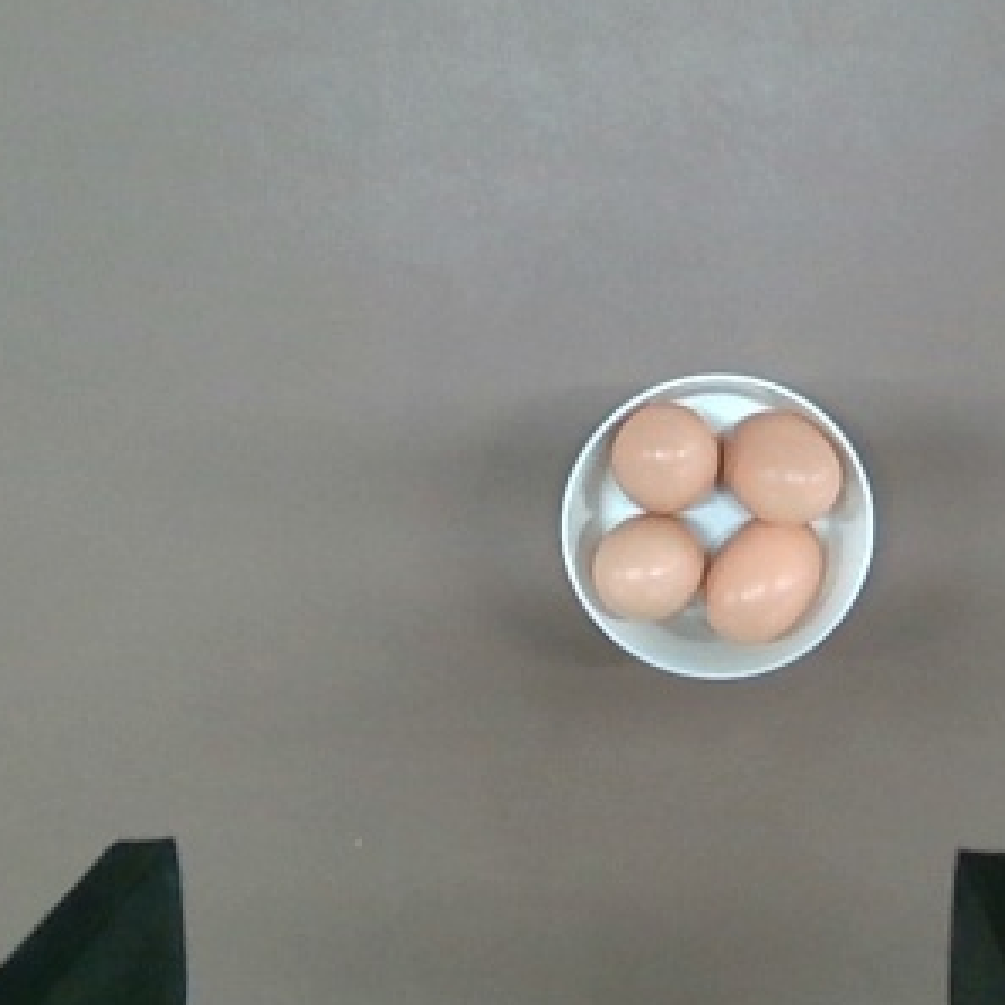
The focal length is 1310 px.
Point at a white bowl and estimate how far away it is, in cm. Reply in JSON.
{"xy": [681, 648], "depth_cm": 52.1}
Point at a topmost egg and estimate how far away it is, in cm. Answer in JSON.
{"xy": [661, 448], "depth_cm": 49.4}
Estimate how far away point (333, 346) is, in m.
0.540
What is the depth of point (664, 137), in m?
0.527
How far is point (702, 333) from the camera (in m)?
0.538
